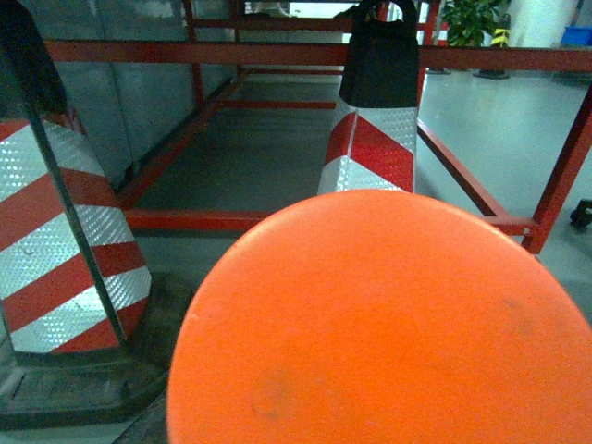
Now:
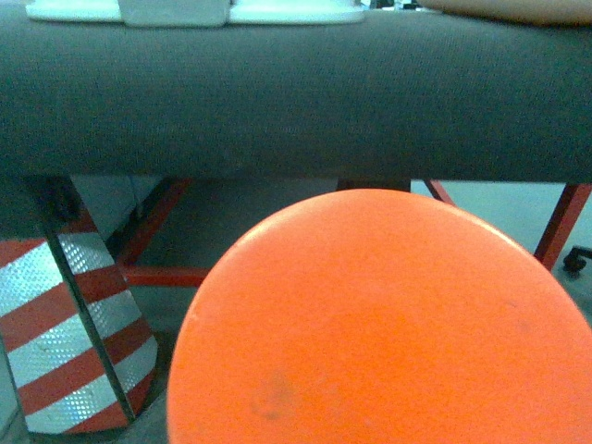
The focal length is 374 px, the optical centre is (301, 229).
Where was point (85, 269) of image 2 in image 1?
[72, 167]
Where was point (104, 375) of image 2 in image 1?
[93, 286]
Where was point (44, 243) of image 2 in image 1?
[27, 126]
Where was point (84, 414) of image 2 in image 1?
[72, 332]
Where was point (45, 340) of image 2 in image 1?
[30, 243]
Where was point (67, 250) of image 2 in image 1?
[51, 139]
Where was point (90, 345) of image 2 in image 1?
[77, 250]
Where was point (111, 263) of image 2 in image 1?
[101, 173]
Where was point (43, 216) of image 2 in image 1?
[25, 93]
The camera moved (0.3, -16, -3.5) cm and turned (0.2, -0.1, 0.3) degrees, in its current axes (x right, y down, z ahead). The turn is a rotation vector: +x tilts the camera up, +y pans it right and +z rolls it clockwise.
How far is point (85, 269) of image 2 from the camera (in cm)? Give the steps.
Same point in image 1: (72, 167)
Lens distortion: small
With the camera's turn undone = (72, 167) rotated by (-0.2, 0.1, -0.3) degrees = (73, 170)
Shift in y = 170 − 269 = -99 px
Pixels from centre = 170 − 229 = -59 px
Depth = (focal length × move down − pixels from centre × move ahead) / shift = (374 × (-16) − (-59) × (-3.5)) / (-99) = (-5984 − 206.5) / (-99) = -6190.5 / (-99) = 62.5 cm
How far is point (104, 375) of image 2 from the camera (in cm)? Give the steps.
Same point in image 1: (93, 286)
Lens distortion: small
With the camera's turn undone = (93, 286) rotated by (-0.2, 0.1, -0.3) degrees = (94, 288)
Shift in y = 288 − 375 = -87 px
Pixels from centre = 288 − 229 = 59 px
Depth = (focal length × move down − pixels from centre × move ahead) / shift = (374 × (-16) − 59 × (-3.5)) / (-87) = (-5984 − (-206.5)) / (-87) = -5777.5 / (-87) = 66.4 cm
